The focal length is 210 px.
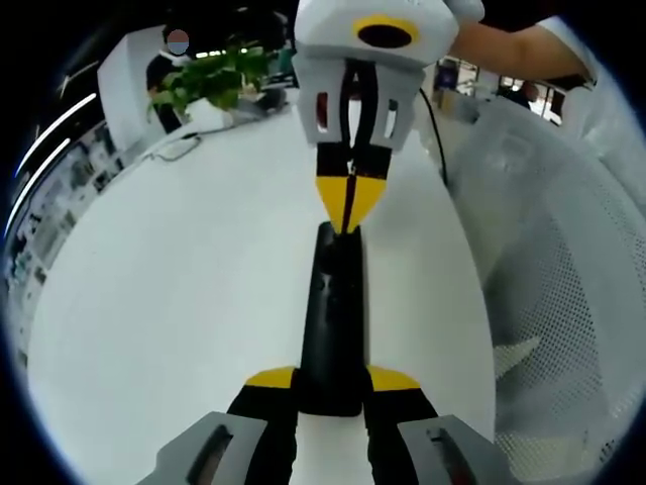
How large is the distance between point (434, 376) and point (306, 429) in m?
0.090

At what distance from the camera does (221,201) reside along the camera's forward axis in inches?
9.70

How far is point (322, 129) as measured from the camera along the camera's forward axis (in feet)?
0.380

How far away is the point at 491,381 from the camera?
4.15 inches

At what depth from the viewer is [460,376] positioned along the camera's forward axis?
0.113 meters

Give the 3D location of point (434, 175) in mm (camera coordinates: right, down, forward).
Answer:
(144, -121, 267)

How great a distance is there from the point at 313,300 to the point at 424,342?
0.274 ft

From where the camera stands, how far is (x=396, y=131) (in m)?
0.118

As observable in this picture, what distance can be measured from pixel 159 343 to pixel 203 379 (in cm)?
6.1

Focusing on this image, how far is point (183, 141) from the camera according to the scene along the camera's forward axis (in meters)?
0.510

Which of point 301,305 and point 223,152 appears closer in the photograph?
point 301,305

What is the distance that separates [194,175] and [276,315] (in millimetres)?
336

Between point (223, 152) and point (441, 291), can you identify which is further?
point (223, 152)

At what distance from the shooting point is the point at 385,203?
0.734ft

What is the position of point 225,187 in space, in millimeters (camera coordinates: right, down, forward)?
(-157, -104, 269)

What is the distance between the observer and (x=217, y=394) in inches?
4.41

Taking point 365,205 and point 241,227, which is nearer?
point 365,205

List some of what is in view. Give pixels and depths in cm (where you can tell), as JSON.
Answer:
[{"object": "round white table", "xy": [181, 292], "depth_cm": 16.3}, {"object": "white mesh chair", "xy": [565, 303]}, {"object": "green plant", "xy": [217, 80]}, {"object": "remote control", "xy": [333, 318], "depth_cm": 13.3}]
